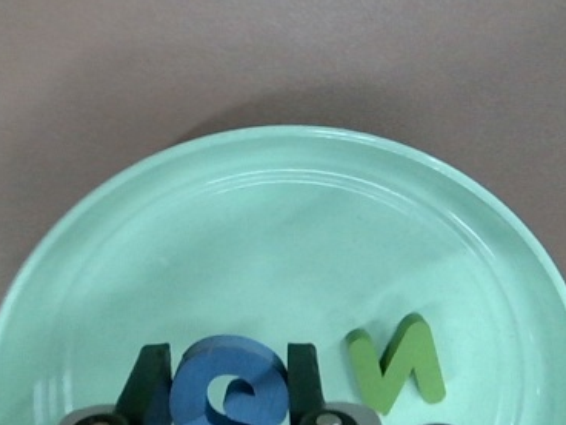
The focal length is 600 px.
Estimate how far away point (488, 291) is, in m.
0.201
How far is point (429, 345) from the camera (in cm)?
20.4
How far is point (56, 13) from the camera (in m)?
0.192
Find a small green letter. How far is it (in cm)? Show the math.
Location: (411, 353)
Opposite edges: (355, 377), (435, 355)
Size in the image = sqrt((435 - 355)**2 + (377 - 355)**2) = 83 px
Actual size ~ 2.9 cm
Distance from the camera = focal length * actual size / size in the image = 600 * 2.9 / 83 = 21.0 cm
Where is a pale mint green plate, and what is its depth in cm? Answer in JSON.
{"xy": [274, 234], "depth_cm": 20.2}
